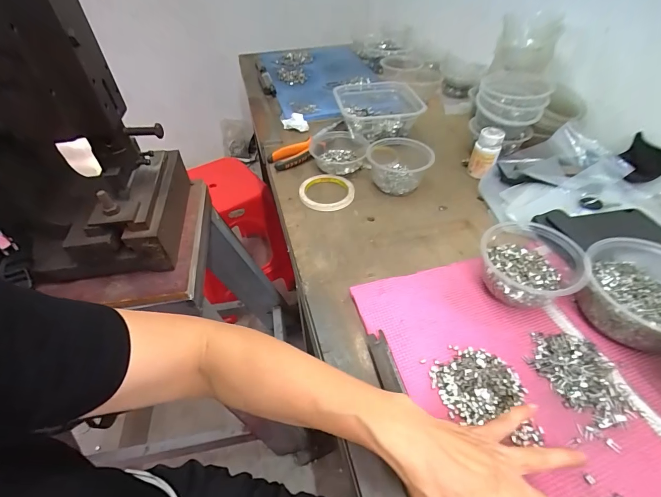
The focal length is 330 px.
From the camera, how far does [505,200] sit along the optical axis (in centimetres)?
55.2

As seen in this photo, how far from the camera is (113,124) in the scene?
439 mm

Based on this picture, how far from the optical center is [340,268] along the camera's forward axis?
0.47 meters

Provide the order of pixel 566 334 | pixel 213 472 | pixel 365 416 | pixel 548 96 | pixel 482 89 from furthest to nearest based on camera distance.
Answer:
pixel 482 89
pixel 548 96
pixel 213 472
pixel 566 334
pixel 365 416

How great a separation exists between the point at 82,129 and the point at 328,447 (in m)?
0.92

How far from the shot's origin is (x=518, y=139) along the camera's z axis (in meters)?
0.62

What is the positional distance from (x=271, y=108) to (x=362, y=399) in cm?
75.3

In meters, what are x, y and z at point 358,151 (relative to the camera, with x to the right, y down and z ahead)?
(0.054, -0.190, 0.648)

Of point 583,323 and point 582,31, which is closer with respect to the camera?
point 583,323

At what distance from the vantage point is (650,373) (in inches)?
13.77

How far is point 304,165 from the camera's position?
0.64 metres

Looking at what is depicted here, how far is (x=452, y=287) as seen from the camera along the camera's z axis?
1.427ft

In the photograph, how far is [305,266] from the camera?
477 millimetres

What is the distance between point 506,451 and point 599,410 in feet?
0.45

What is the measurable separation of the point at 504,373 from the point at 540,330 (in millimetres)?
85

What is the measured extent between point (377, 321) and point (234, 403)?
0.18 meters

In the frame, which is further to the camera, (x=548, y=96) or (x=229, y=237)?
(x=229, y=237)

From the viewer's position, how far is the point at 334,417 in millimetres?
259

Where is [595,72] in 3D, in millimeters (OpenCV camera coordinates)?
(530, -352, 657)

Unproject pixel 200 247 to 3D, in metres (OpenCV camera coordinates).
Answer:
(-0.233, -0.001, 0.587)

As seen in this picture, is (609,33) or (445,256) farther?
(609,33)

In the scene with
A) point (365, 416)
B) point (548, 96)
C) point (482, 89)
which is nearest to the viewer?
point (365, 416)

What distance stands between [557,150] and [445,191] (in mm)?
223
